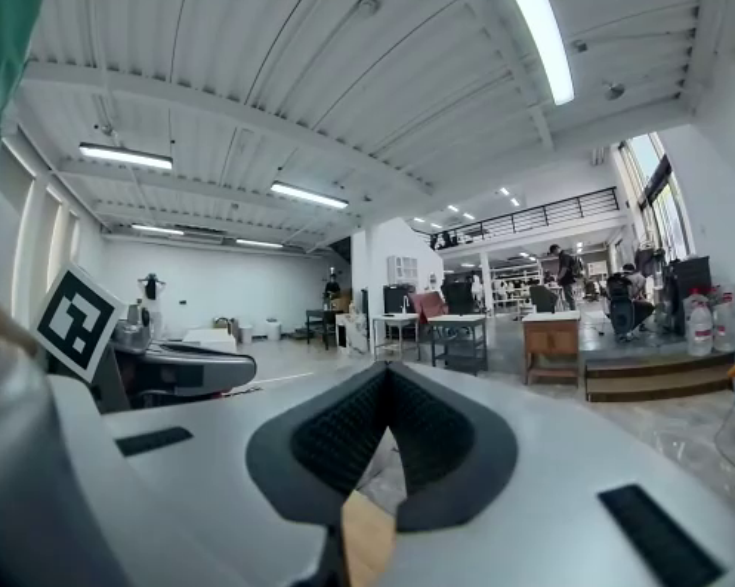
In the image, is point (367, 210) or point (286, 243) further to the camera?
point (286, 243)

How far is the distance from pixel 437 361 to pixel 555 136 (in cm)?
382.0

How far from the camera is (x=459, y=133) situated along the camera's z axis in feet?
6.891

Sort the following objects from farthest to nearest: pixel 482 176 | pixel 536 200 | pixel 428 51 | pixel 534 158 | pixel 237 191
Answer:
pixel 536 200 > pixel 237 191 > pixel 482 176 > pixel 534 158 > pixel 428 51

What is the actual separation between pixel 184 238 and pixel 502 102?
7461 mm

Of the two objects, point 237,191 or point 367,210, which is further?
point 367,210

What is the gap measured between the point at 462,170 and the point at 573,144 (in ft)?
5.439

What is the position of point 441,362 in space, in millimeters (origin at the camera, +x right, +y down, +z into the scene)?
(1192, 1172, 3566)

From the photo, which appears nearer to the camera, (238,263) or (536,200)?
(536,200)

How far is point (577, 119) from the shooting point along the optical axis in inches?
57.44

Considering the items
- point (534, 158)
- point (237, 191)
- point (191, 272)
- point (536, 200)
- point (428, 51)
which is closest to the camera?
point (428, 51)

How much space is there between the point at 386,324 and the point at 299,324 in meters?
3.305

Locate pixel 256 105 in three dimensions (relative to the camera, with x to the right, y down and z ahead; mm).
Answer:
(-1155, -1780, 1625)

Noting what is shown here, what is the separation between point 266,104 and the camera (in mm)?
1627

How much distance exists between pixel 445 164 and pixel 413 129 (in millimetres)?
981

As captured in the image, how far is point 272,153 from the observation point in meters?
2.468

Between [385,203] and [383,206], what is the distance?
118mm

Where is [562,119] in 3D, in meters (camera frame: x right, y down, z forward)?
(2.291, -1.964, 1.538)

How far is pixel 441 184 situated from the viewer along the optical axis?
3.290m

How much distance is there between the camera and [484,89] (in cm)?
139.2

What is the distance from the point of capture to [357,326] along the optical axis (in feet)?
15.659

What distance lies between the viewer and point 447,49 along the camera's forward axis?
1.036 metres

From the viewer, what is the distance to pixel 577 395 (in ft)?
5.489
